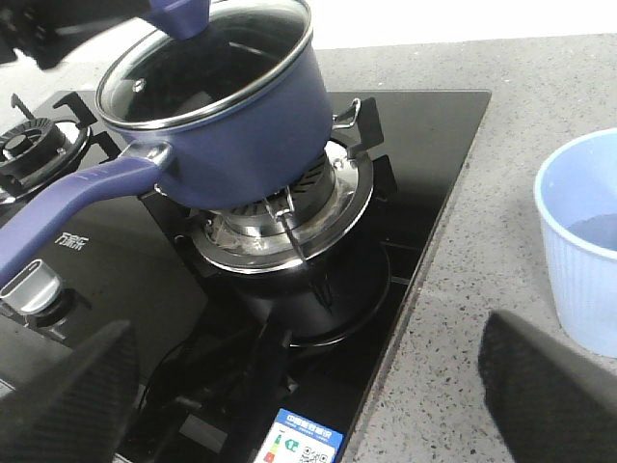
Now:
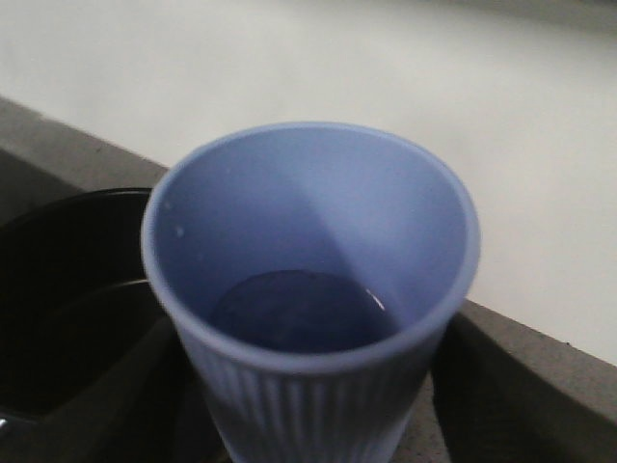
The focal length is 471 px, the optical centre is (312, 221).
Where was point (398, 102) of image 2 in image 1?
out of view
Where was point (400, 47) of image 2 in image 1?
out of view
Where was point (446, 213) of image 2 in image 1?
out of view
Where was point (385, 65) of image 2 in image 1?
out of view
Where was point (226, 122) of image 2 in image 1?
out of view
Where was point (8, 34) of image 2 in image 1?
out of view
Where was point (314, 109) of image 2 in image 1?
out of view
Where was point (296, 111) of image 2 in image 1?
out of view
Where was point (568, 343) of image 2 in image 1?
out of view
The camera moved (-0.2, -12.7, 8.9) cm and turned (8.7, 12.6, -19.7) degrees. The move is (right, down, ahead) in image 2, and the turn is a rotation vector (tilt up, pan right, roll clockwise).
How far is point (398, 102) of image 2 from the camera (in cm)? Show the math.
Same point in image 1: out of view, so can't triangulate
Depth by eye ~ 41.4 cm
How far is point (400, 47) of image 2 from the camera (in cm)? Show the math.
Same point in image 1: out of view, so can't triangulate
Depth by eye ~ 39.0 cm
